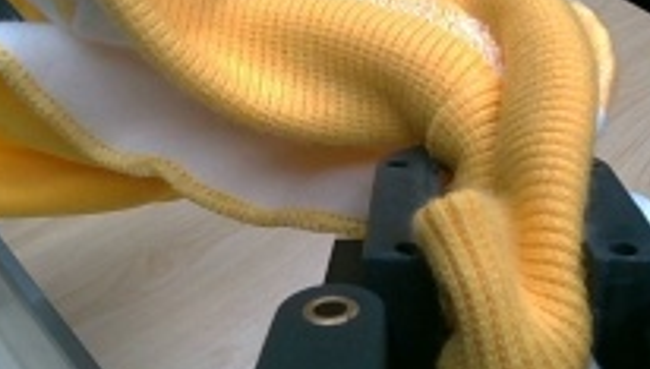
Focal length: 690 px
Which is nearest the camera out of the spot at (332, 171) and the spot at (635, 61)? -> the spot at (332, 171)
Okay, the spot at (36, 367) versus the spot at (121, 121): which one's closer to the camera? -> the spot at (121, 121)
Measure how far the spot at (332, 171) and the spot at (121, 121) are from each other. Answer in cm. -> 3.4 cm
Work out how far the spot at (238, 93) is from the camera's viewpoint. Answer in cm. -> 10.0 cm
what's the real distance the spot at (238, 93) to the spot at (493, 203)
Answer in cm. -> 4.1 cm
